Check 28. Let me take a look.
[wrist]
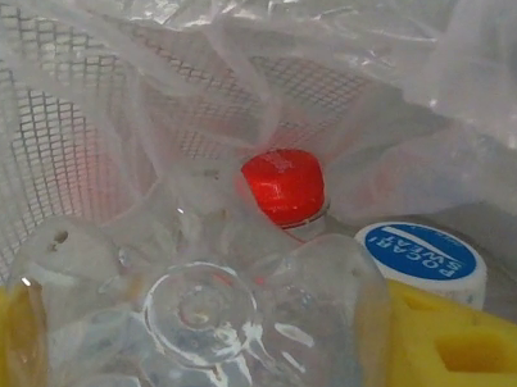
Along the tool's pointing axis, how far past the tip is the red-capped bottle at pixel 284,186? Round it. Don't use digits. Four centimetres.
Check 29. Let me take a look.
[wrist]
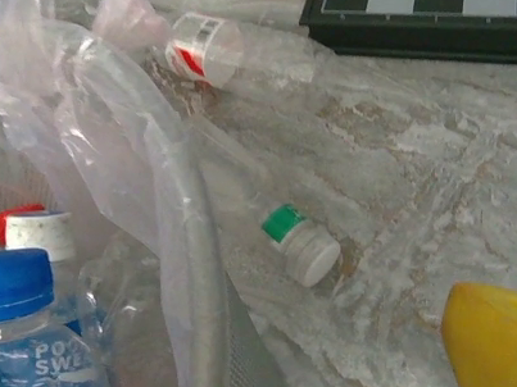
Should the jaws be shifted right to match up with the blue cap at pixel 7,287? Nope.
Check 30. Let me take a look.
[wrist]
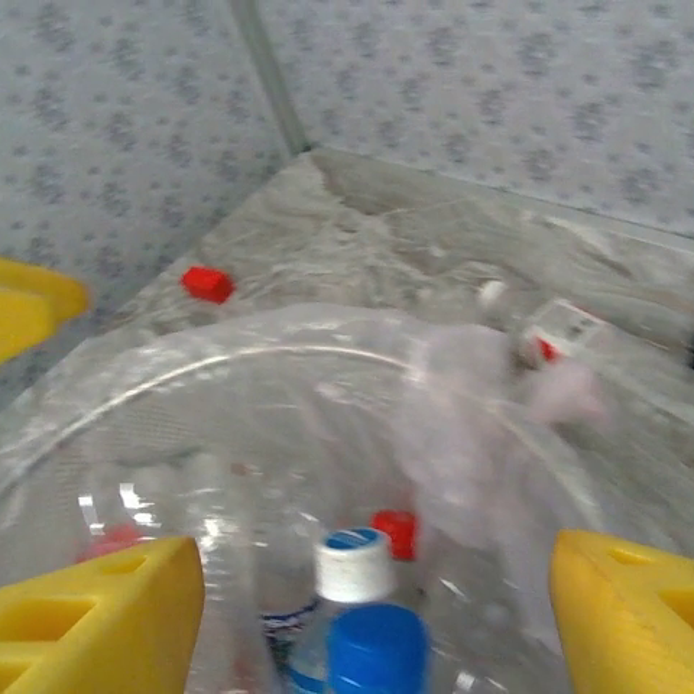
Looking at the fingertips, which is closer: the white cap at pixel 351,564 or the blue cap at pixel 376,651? The blue cap.
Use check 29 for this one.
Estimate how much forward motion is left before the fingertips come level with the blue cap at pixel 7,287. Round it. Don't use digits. Five centimetres.
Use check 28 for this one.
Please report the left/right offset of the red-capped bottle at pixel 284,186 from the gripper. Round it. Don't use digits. Right by two centimetres.
